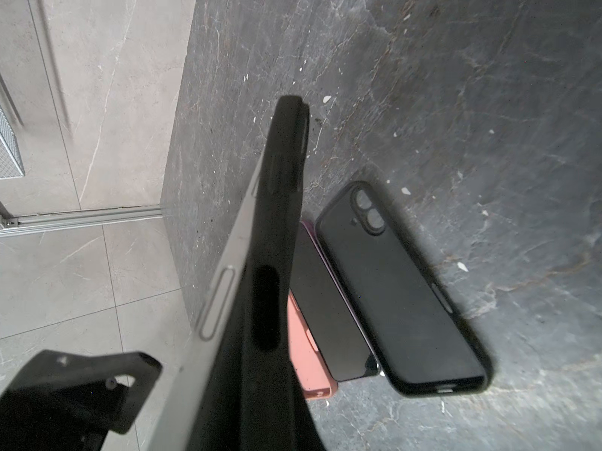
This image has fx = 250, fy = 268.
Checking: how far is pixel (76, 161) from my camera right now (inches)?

22.8 inches

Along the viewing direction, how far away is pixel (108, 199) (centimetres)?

74.0 centimetres

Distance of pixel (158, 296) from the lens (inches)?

30.5 inches

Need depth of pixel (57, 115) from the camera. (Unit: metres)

0.471 metres

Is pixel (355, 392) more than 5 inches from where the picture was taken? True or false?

True

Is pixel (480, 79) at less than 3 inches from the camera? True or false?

False

